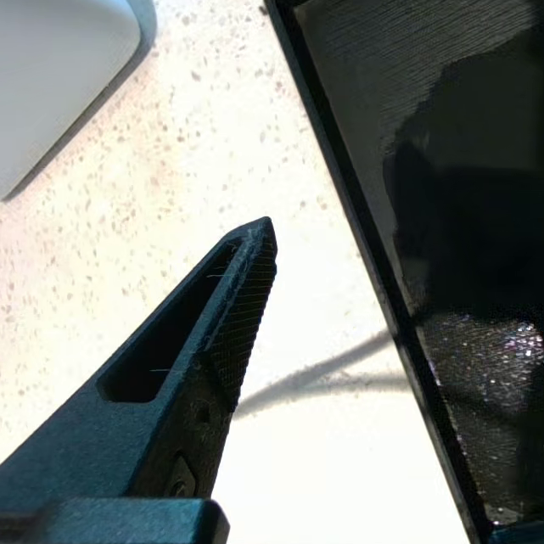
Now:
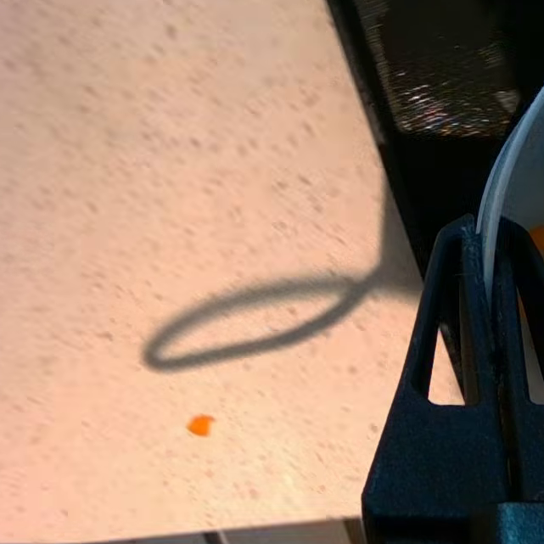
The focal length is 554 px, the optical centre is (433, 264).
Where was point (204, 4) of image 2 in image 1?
hidden
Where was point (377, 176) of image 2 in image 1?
[402, 367]
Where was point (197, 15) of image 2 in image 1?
hidden
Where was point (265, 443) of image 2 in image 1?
out of view
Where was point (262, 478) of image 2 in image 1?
out of view
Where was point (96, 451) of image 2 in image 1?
out of view
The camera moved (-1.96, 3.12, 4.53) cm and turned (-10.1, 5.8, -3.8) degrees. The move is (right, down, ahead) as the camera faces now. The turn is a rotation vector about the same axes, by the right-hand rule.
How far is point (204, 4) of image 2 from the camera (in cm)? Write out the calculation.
Same point in image 1: hidden, so can't triangulate
Estimated depth ≈ 18.9 cm
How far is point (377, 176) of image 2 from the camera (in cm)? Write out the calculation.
Same point in image 1: (402, 367)
Lens distortion: small
With the camera's turn undone = (402, 367) rotated by (10.1, -5.8, 3.8) degrees = (343, 265)
Shift in y = 265 - 176 = 89 px
Pixels from centre = 265 - 264 = 1 px
Depth = (focal length · move down - pixels from centre · move ahead) / shift = (554 · 3.12 - 1 · 4.53) / 89 = (1728.48 - 4.53) / 89 = 1723.95 / 89 = 19.4 cm
